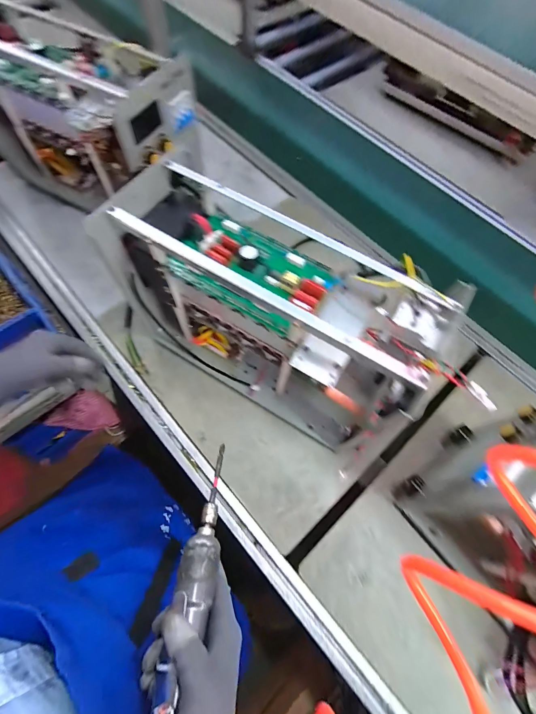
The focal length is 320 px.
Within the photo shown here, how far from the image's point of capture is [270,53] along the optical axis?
3.997 feet

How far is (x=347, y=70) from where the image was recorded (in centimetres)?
114.1

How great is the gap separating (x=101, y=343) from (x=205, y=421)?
28.9 centimetres

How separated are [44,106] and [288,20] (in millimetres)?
1085

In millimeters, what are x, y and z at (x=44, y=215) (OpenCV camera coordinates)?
(-588, -372, 849)

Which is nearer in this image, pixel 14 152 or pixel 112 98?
pixel 112 98

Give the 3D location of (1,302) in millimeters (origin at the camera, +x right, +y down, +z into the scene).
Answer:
(-557, -114, 674)

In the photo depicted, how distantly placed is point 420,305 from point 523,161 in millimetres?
994

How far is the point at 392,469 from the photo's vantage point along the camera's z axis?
600 mm

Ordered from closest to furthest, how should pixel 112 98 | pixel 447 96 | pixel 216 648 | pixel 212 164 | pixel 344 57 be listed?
pixel 216 648 < pixel 112 98 < pixel 212 164 < pixel 447 96 < pixel 344 57

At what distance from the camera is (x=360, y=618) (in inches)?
20.19

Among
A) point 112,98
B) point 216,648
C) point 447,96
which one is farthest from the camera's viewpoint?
point 447,96

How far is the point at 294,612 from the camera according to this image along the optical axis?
0.51 meters

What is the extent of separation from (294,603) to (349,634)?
0.09 meters

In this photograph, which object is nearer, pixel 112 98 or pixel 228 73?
pixel 112 98

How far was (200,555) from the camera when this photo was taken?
1.107ft

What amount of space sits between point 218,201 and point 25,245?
57.5cm

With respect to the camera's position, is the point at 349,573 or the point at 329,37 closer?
the point at 349,573

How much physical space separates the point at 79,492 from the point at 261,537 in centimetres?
33.6

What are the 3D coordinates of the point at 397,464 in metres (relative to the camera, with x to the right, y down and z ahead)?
(0.242, 0.201, 0.604)

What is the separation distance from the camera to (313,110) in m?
1.03

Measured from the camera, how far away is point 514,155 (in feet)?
3.29

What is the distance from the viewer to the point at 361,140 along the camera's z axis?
1006mm
